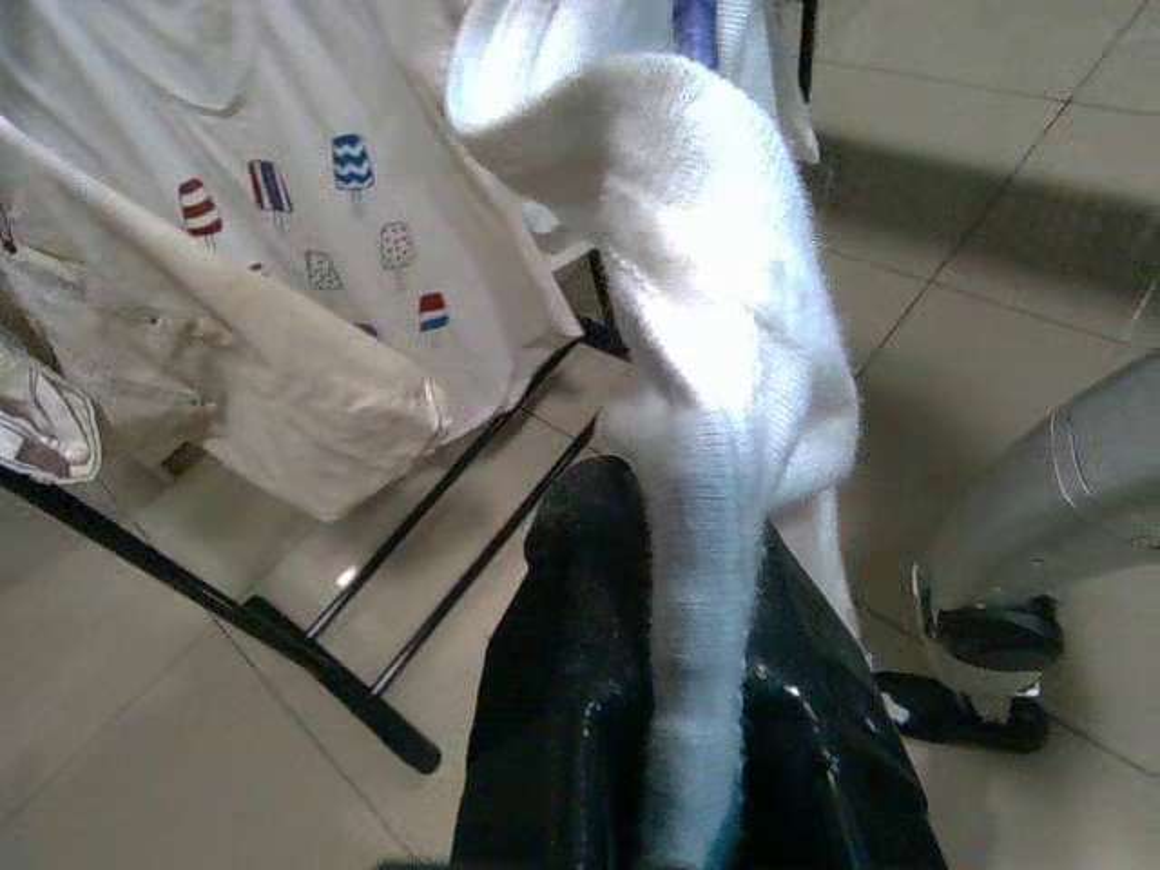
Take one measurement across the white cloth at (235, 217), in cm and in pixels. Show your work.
Physical span ≈ 34.5 cm
Opposite edges: (49, 336), (428, 95)
Apparent span = √((428 − 49)² + (336 − 95)²) = 449 px
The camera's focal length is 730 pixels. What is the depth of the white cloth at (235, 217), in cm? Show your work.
Depth = focal length × physical span / apparent span = 730 × 34.5 / 449 = 56.1 cm
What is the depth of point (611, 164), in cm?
7.0
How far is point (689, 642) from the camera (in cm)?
6.0
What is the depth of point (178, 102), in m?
0.589
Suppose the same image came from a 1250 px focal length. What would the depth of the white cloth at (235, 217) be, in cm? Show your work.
Depth = focal length × physical span / apparent span = 1250 × 34.5 / 449 = 96.0 cm
